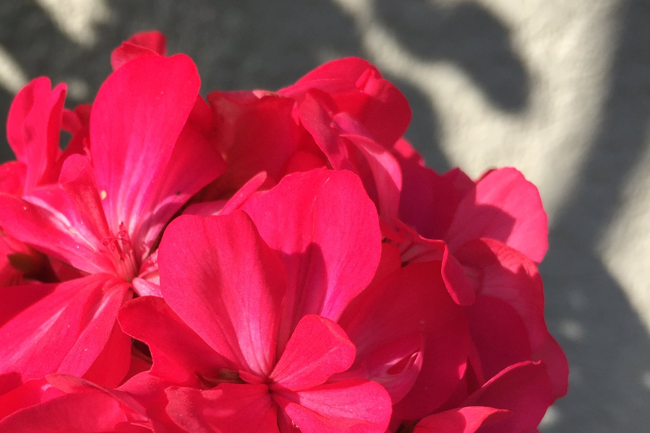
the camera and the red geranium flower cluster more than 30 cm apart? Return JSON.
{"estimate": false}

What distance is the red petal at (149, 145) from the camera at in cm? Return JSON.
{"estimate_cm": 16}

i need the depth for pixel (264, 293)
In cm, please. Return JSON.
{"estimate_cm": 15}

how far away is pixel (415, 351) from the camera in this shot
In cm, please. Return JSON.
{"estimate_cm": 15}

